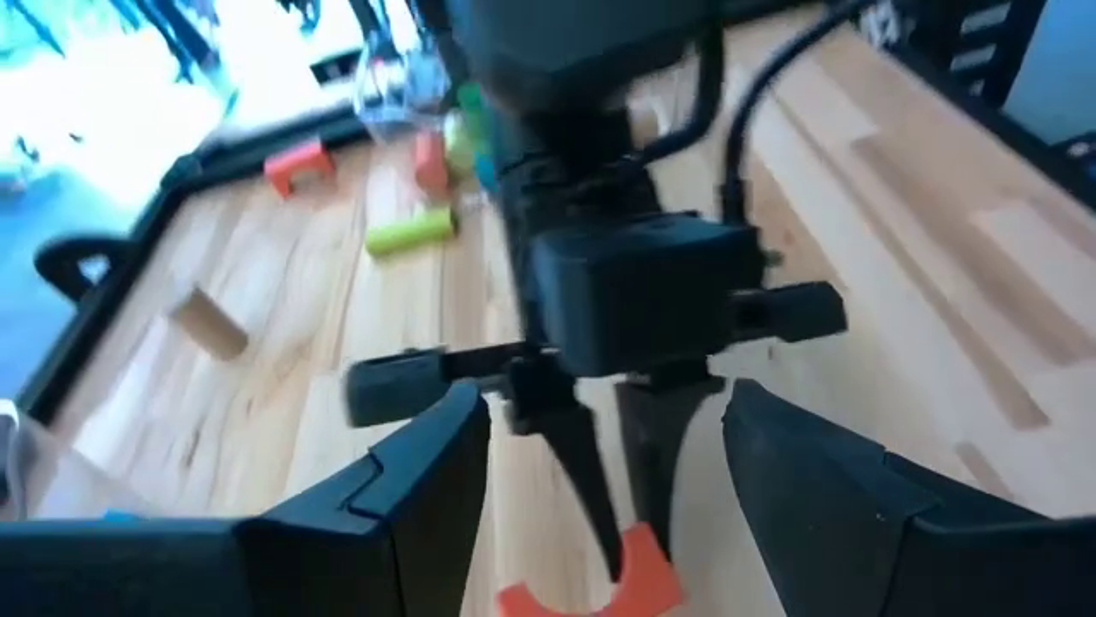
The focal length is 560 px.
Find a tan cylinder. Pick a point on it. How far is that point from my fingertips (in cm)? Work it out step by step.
Where the fingertips would meet: pixel (604, 411), depth ~ 11.0 cm
Tan cylinder: pixel (211, 328), depth ~ 41.2 cm
Forward = object depth - fingertip depth = 41.2 - 11.0 = 30.2 cm
Right of the fingertips ~ -26.6 cm
Down from the fingertips ~ -0.8 cm
Straight-line distance = sqrt(forward**2 + right**2 + down**2) = sqrt(30.2**2 + (-26.6)**2 + (-0.8)**2) = 40.3 cm
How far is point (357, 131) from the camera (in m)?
0.611
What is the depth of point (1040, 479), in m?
0.235
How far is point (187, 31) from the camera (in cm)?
356.2
